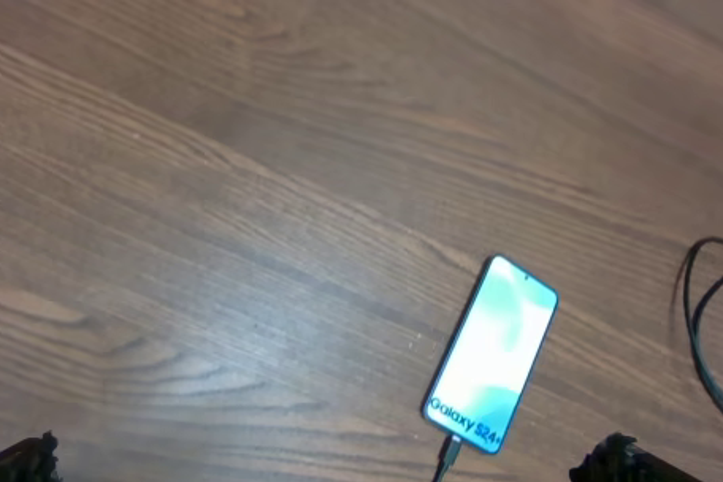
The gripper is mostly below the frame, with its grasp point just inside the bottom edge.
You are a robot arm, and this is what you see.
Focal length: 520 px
How much more forward travel do the fingers need to be level with the phone at (492, 355)?
[A] 293 mm
[B] 610 mm
Answer: A
Tell me whether the phone at (492, 355) is left or right of the end effector.
[A] left
[B] right
Answer: B
